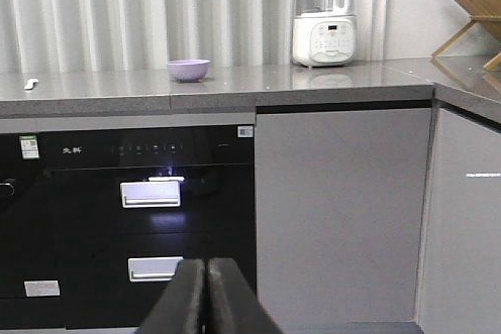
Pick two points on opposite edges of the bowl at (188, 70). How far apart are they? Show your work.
True size ≈ 11.4 cm
Edge pixels: (169, 70), (207, 70)
Apparent size = 207 - 169 = 38 px
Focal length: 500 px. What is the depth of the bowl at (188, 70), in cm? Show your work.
Depth = focal length · true size / apparent size = 500 · 11.4 / 38 = 150.0 cm
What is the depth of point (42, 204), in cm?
141.4
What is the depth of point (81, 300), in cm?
151.5
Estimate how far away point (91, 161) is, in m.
1.37
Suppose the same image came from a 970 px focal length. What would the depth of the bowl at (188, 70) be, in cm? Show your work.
Depth = focal length · true size / apparent size = 970 · 11.4 / 38 = 291.0 cm
